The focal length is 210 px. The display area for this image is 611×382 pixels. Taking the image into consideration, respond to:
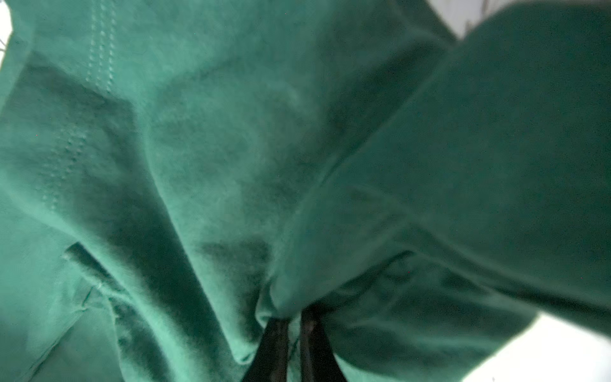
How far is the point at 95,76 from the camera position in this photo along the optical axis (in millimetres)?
80

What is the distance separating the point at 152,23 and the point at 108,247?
8.4 cm

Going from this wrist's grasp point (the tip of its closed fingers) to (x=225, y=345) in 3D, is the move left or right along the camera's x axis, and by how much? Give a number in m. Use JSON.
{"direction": "left", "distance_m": 0.035}

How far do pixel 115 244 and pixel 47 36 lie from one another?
0.253 ft

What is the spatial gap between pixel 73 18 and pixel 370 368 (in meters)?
0.166

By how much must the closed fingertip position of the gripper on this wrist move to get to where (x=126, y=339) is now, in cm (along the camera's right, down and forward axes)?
(-9.2, 2.9, 2.3)

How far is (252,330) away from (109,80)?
0.364 ft

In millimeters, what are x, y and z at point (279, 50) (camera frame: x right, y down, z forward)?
(-5, -41, 68)

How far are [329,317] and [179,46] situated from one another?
0.110 meters

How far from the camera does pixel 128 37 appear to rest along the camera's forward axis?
0.074m

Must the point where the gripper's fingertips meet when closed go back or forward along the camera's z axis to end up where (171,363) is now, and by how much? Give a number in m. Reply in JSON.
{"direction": "forward", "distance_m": 0.022}

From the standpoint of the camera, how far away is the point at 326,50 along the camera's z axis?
0.221ft

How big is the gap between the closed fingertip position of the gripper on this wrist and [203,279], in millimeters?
41

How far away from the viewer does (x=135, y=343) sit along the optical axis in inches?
4.66

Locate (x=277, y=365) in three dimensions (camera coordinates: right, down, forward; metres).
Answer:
(-0.005, 0.049, 0.063)

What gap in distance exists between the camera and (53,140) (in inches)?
3.25

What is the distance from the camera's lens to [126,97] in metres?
0.081

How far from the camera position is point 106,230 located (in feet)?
0.292

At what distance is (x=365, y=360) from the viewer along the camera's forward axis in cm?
8.9

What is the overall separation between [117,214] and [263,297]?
0.069m

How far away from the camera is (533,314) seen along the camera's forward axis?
77 millimetres

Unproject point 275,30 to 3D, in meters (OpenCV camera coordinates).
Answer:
(-0.006, -0.046, 0.067)
